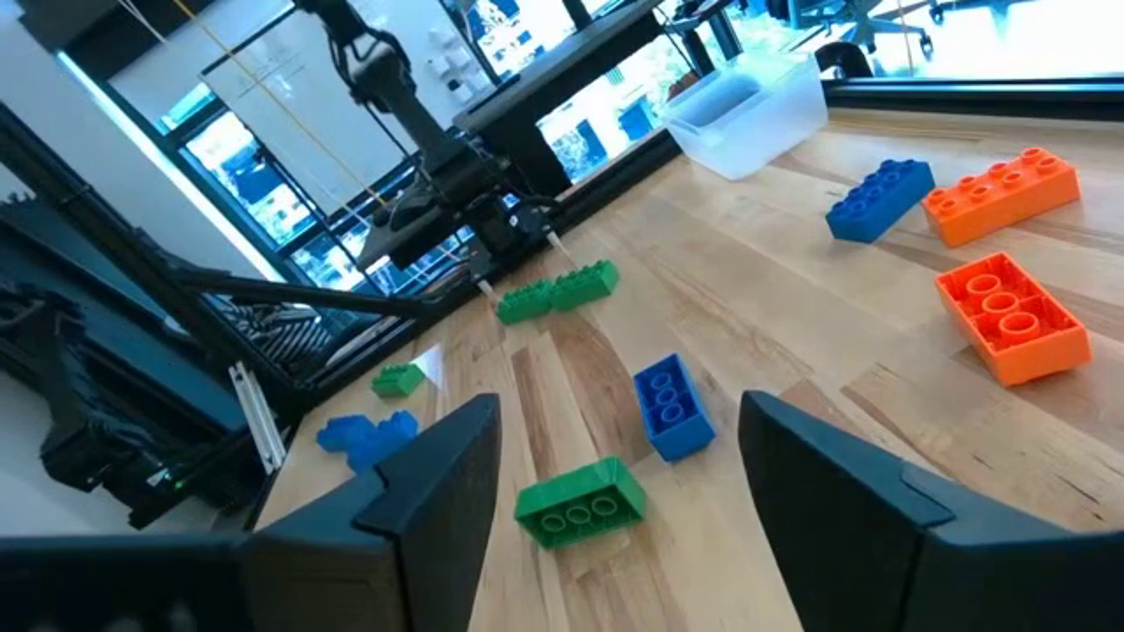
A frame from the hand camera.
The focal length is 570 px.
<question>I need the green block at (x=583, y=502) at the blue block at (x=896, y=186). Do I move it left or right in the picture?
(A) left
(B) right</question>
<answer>B</answer>
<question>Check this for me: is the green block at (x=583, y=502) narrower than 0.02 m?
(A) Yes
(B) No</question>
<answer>B</answer>
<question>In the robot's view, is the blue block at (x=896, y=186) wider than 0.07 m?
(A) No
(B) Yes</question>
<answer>A</answer>
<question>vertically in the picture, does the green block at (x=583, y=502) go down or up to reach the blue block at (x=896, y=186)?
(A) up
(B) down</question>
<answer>A</answer>
